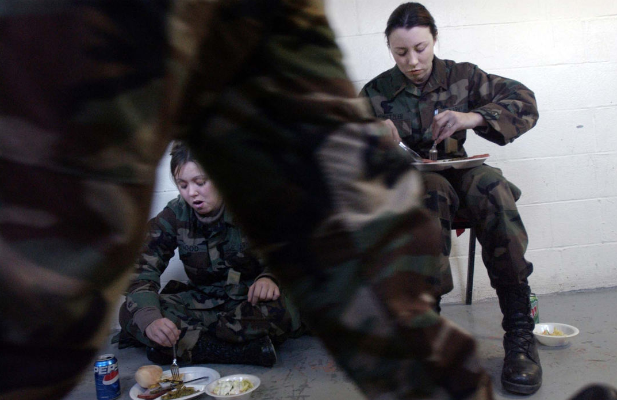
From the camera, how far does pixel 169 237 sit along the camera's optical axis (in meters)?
2.31

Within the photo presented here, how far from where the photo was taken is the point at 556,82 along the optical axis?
8.46ft

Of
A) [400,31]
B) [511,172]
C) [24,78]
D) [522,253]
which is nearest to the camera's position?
[24,78]

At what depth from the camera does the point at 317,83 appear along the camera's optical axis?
2.15 feet

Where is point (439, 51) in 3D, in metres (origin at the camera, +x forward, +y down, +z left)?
(2.55, -0.69, -0.61)

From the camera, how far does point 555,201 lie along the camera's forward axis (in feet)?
8.54

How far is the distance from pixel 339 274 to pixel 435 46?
215 centimetres

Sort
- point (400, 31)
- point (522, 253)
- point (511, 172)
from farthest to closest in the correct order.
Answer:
point (511, 172), point (400, 31), point (522, 253)

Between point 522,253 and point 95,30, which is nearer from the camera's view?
point 95,30

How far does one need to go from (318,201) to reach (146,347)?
1.92 metres

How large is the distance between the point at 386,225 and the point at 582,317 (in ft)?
6.29

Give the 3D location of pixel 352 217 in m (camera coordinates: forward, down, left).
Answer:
(0.62, 0.02, -0.05)

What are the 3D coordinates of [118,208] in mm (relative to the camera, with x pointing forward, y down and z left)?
(464, 7, 161)

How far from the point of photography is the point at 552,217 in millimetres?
2611

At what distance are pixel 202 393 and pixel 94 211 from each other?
1470 millimetres

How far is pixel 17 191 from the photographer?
42 centimetres

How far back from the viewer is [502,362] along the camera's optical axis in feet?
5.93

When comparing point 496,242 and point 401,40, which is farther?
point 401,40

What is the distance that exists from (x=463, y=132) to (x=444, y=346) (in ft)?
5.47

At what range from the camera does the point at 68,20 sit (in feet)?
1.41

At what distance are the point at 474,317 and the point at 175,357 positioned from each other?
1.24 meters

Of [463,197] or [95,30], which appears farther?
[463,197]

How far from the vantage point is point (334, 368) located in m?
1.89
